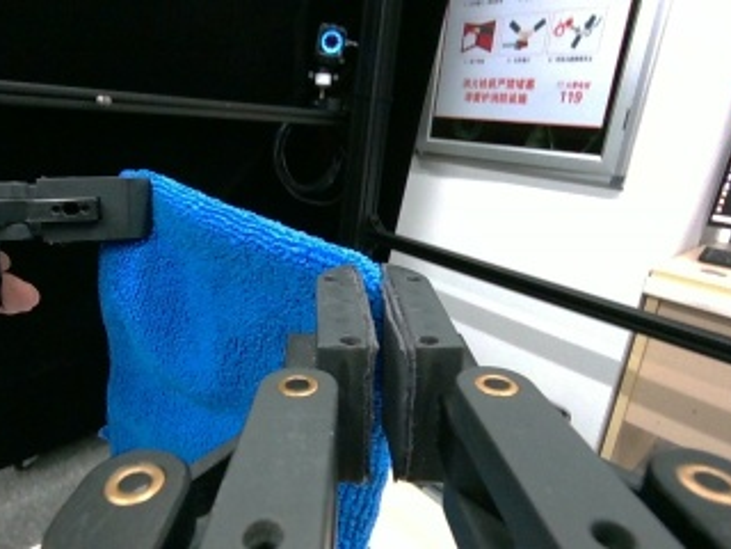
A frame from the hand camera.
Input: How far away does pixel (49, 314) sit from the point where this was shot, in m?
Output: Roughly 1.115 m.
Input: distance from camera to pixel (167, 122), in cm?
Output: Roughly 114.3 cm.
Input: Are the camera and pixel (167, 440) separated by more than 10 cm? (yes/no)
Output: Yes.
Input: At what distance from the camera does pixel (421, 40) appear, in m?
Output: Roughly 1.276 m.
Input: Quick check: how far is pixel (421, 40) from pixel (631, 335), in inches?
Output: Roughly 36.1 in.
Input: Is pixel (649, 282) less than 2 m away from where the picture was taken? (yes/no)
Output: Yes.
